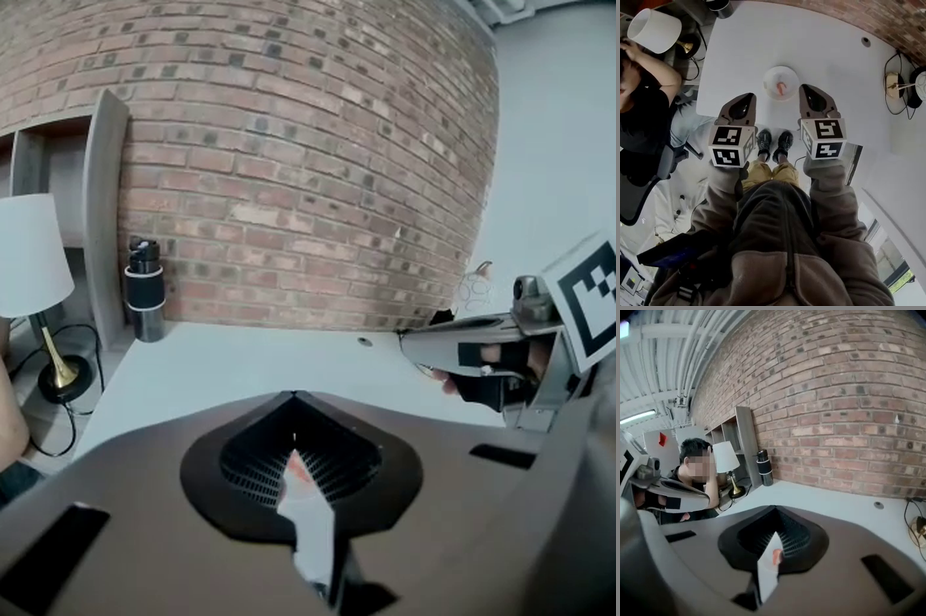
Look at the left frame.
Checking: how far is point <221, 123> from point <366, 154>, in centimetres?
About 40.2 centimetres

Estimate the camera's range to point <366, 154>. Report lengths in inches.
About 18.6 inches

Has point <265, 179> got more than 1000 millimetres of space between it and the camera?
No

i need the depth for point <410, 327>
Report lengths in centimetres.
About 88.1 centimetres

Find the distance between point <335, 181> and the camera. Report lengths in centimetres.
About 48.9 centimetres

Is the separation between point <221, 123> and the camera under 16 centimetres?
No

